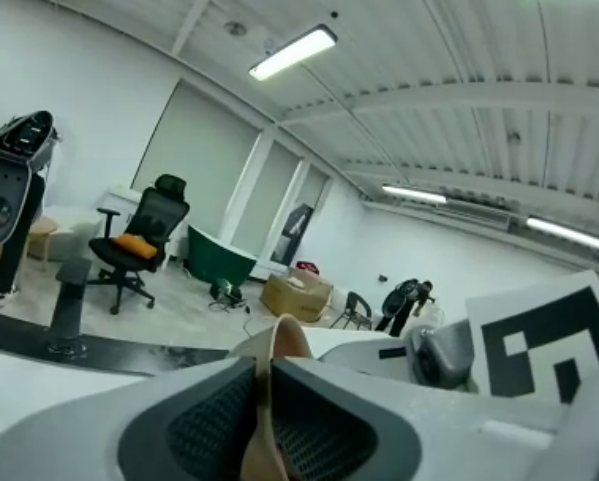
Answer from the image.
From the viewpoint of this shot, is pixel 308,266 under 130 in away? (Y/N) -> N.
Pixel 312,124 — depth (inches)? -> 148.1 in from the camera.
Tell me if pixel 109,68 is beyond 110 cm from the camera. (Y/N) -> Y.
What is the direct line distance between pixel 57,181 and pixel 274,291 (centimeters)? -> Around 328.1 cm, point to point.
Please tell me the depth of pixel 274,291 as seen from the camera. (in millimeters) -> Approximately 3415 mm.
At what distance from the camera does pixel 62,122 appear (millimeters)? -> Its depth is about 1863 mm.
